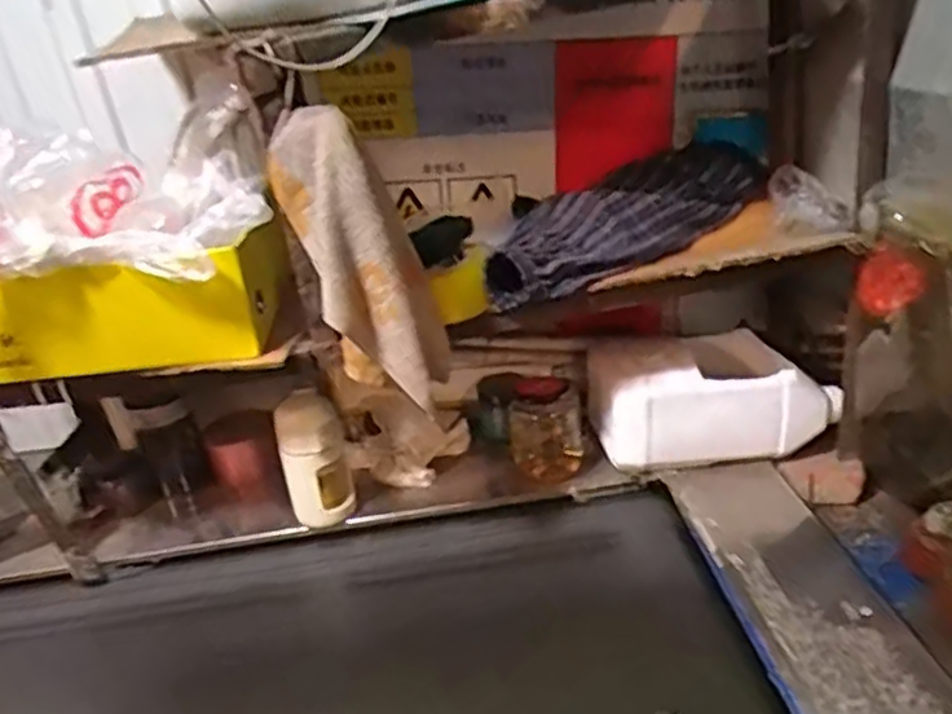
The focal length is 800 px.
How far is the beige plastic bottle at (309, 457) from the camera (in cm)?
96.9
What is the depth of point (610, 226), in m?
0.885
